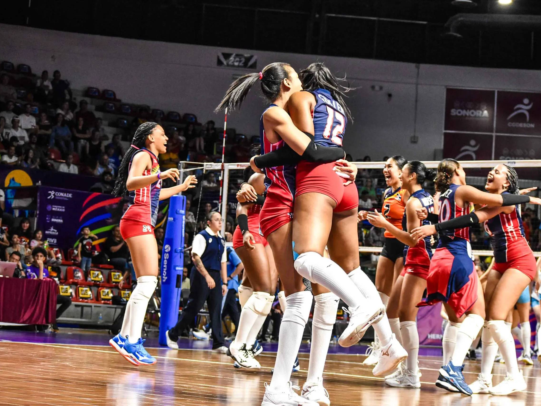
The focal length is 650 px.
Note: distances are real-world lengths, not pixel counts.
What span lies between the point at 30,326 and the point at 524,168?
16.0 metres

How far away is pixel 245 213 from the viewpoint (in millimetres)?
6947

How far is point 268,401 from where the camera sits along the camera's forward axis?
3594 mm

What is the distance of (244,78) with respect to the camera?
4.62 m

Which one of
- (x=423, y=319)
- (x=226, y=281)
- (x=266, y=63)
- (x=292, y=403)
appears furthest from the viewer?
(x=266, y=63)

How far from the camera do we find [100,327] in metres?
12.5

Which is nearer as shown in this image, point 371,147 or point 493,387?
point 493,387

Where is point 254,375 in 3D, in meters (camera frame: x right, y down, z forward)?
(-0.14, 1.54, 5.82)

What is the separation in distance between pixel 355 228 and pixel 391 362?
0.89m

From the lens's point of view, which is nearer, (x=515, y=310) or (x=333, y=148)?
(x=333, y=148)

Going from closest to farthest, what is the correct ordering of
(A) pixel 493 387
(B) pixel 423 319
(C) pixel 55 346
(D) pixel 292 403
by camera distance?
(D) pixel 292 403, (A) pixel 493 387, (C) pixel 55 346, (B) pixel 423 319

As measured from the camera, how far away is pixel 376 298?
4.01 m

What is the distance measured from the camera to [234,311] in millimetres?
10949

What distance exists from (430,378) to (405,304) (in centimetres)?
146

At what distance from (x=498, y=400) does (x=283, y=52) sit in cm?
1883

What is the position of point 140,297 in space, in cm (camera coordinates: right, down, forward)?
(-120, 87, 605)

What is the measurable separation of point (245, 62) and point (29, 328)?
13.4m

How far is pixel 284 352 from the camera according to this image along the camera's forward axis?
3653 mm

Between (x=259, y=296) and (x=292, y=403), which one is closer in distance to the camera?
(x=292, y=403)

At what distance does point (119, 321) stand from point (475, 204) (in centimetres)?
670

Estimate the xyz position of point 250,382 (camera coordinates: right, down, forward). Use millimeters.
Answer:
(-160, 1426, 5164)

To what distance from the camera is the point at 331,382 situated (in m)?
5.59

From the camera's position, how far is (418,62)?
23243mm
